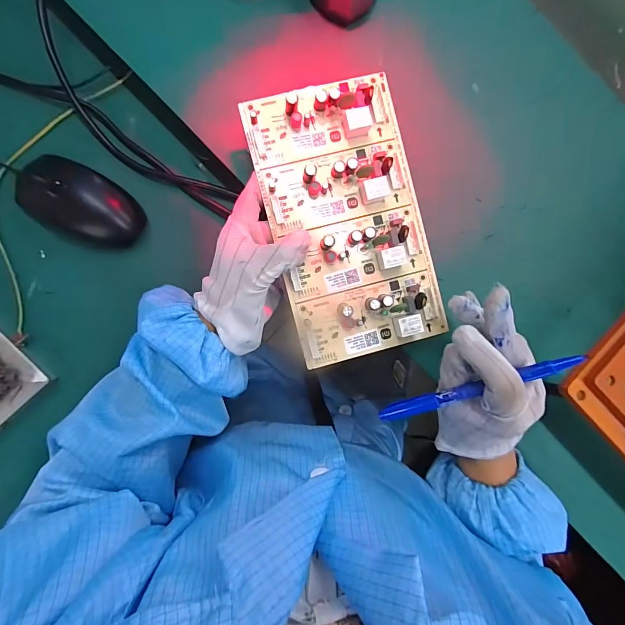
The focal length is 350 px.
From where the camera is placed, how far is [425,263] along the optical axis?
0.960 feet

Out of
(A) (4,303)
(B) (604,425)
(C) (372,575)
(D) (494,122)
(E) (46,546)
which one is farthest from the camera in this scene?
(D) (494,122)

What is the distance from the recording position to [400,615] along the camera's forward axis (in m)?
0.162

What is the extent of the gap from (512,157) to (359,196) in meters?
0.171

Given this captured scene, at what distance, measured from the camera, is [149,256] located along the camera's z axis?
0.342 metres

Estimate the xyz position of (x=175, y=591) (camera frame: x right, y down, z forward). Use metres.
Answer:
(-0.070, 0.142, 0.180)

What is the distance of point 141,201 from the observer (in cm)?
33.0

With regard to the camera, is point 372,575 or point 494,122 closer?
point 372,575

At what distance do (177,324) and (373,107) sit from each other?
0.234 meters

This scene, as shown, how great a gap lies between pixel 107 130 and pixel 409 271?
1.031ft

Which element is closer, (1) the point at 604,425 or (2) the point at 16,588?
(2) the point at 16,588

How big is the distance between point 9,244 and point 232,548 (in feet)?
1.052

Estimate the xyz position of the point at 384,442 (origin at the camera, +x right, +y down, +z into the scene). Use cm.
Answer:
(11.1, 20.0, 53.9)

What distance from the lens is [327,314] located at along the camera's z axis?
0.288m

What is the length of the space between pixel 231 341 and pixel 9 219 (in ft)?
0.775

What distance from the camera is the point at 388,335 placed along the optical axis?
0.292m

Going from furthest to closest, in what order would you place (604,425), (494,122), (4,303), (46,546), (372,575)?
(494,122) > (4,303) > (604,425) > (46,546) > (372,575)

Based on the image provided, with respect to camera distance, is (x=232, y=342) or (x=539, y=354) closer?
(x=232, y=342)

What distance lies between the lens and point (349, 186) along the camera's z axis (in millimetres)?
288

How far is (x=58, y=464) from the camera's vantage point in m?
0.259

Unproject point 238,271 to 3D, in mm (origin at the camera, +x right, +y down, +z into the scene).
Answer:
(-55, -30, 259)

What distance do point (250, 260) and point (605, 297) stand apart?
1.111 feet

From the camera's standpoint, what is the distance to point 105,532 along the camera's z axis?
20.3cm
